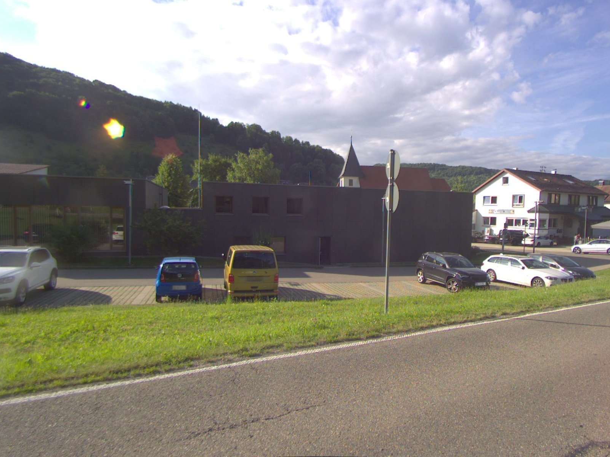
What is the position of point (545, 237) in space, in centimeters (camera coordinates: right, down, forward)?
(3032, 108, 4588)

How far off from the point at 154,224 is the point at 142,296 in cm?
985

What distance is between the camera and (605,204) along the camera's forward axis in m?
61.8

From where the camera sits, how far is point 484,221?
184 feet

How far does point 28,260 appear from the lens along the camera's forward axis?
13505mm

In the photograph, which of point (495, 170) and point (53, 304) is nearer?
point (53, 304)

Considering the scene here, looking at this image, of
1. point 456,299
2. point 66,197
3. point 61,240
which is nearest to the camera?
point 456,299

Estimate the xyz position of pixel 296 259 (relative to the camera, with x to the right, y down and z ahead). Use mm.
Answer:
(-649, 2206, 28080)

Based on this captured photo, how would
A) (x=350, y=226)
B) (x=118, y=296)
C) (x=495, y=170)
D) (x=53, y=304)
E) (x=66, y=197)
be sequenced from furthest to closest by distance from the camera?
(x=495, y=170) → (x=350, y=226) → (x=66, y=197) → (x=118, y=296) → (x=53, y=304)

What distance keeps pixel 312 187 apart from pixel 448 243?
12842 mm

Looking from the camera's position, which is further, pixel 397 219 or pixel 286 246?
pixel 397 219

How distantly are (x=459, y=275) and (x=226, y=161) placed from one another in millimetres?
62218

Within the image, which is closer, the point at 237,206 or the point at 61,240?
the point at 61,240

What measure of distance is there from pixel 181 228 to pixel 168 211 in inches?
78.6

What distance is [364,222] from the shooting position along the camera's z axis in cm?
2929

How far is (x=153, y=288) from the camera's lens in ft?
51.2

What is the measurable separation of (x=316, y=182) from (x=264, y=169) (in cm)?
3963

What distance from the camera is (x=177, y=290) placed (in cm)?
1367

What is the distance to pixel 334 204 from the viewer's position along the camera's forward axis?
93.8 feet

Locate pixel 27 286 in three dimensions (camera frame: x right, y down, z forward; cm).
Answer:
(-954, 193, 1339)

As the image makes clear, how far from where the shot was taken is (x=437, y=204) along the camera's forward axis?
3075 centimetres

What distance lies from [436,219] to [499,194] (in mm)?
28888

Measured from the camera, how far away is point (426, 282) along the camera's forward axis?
61.9 feet
